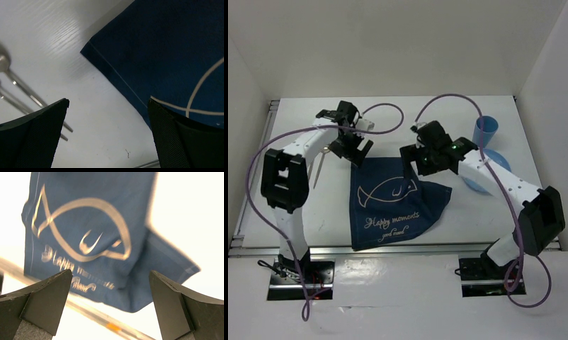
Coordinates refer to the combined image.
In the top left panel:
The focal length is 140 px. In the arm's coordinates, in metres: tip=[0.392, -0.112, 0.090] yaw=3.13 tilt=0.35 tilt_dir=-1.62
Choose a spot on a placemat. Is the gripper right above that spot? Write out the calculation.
Placemat: pixel (168, 45)
Spot straight below the gripper: (107, 72)
Offset right in the image ≈ 0.080 m
Offset up in the image ≈ 0.044 m
Image right, in the arm's axes = (cos(yaw), sin(yaw)) = (cos(3.13), sin(3.13)) = (-1.000, 0.012)
Image up, in the arm's axes = (-sin(yaw), cos(yaw)) = (-0.012, -1.000)
Move = offset right × image right + offset up × image up = 0.080 × (-1.000, 0.012) + 0.044 × (-0.012, -1.000) = (-0.081, -0.043) m
Goal = tip + move = (0.392, -0.112) + (-0.081, -0.043) = (0.311, -0.155) m
Length of the move = √((-0.081)² + (-0.043)²) = 0.092 m
Lined up (within 0.02 m)? 0.092 ≥ 0.02, so no
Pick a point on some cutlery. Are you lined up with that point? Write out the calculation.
Cutlery: pixel (21, 87)
Spot straight below the gripper: (107, 72)
Offset right in the image ≈ -0.145 m
Offset up in the image ≈ -0.029 m
Image right, in the arm's axes = (cos(yaw), sin(yaw)) = (cos(3.13), sin(3.13)) = (-1.000, 0.012)
Image up, in the arm's axes = (-sin(yaw), cos(yaw)) = (-0.012, -1.000)
Move = offset right × image right + offset up × image up = -0.145 × (-1.000, 0.012) + (-0.029) × (-0.012, -1.000) = (0.145, 0.027) m
Goal = tip + move = (0.392, -0.112) + (0.145, 0.027) = (0.537, -0.085) m
Length of the move = √(0.145² + 0.027²) = 0.147 m
Lined up (within 0.02 m)? 0.147 ≥ 0.02, so no
